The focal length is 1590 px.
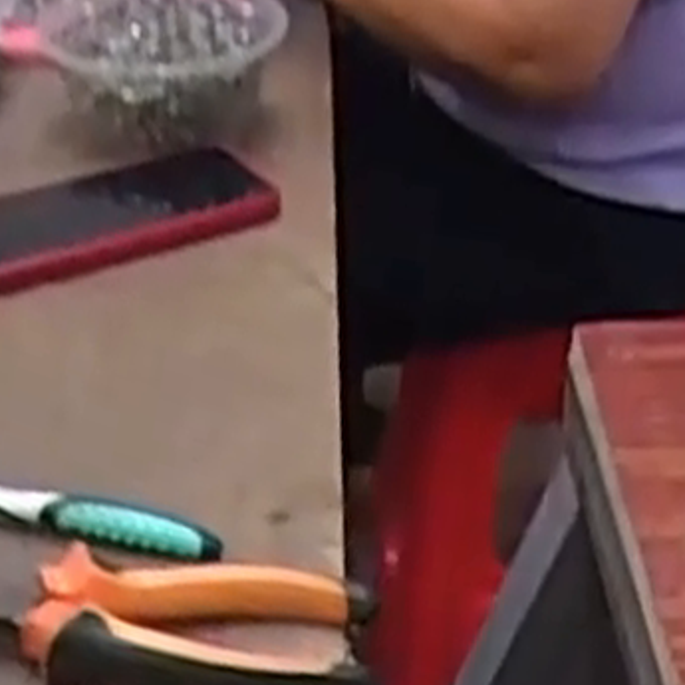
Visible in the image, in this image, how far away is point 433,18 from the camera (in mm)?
1050

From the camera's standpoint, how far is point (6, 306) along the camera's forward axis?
0.742 m

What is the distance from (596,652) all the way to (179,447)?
0.346m

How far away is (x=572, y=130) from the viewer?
116.0 cm

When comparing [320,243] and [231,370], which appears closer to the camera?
[231,370]

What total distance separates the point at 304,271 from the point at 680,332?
0.187 m

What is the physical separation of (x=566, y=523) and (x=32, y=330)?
0.959ft

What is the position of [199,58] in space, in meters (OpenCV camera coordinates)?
(-0.078, -0.154, 0.863)

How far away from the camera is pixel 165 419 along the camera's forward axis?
66.1 centimetres

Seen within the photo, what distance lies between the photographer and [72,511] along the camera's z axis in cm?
58.9

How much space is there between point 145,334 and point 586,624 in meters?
0.320

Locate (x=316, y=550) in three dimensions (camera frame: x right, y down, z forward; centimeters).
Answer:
(-1.0, 7.7, 59.0)

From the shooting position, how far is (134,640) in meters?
0.517

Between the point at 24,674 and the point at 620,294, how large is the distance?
908 millimetres

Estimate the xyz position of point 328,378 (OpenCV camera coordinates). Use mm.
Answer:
(-6, 16, 690)

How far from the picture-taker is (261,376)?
685mm

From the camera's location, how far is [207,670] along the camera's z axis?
0.512 meters

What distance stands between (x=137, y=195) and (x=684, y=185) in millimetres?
505

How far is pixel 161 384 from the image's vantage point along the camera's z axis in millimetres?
681
